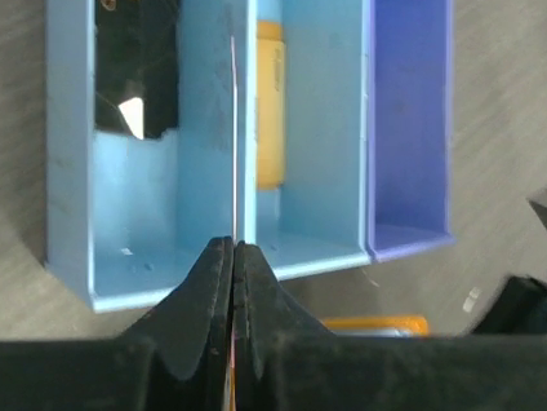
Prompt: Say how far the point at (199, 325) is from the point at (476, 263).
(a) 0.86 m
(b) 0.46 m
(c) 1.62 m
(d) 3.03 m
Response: b

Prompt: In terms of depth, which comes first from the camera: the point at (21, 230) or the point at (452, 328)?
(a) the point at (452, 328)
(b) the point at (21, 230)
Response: b

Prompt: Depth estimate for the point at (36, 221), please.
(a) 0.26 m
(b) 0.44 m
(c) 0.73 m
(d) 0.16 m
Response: a

